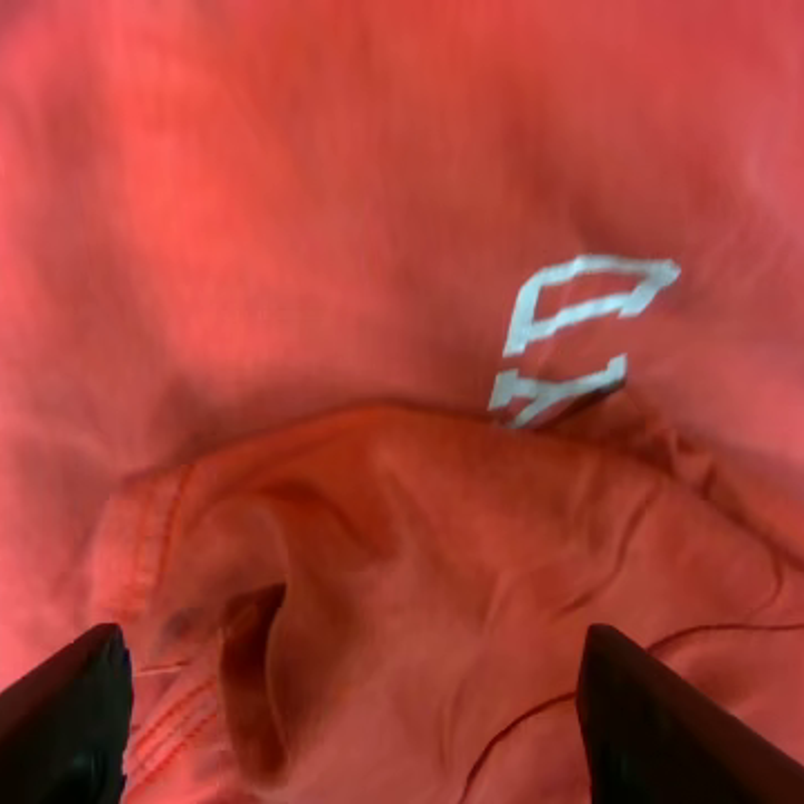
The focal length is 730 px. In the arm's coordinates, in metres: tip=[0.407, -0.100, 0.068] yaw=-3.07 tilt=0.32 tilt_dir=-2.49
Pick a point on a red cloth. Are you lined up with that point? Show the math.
Red cloth: at (376, 561)
Where the gripper would land: (274, 477)
Gap right in the picture ≈ 0.021 m
Gap up in the picture ≈ -0.020 m
Picture right, in the arm's axes = (cos(yaw), sin(yaw)) = (cos(-3.07), sin(-3.07)) = (-0.997, -0.072)
Picture up, in the arm's axes = (-sin(yaw), cos(yaw)) = (0.072, -0.997)
Move = gap right × picture right + gap up × picture up = 0.021 × (-0.997, -0.072) + (-0.020) × (0.072, -0.997) = (-0.022, 0.018) m
Goal = tip + move = (0.407, -0.100) + (-0.022, 0.018) = (0.385, -0.082) m
Length of the move = √((-0.022)² + 0.018²) = 0.028 m
Lined up (within 0.02 m)? 0.028 ≥ 0.02, so no
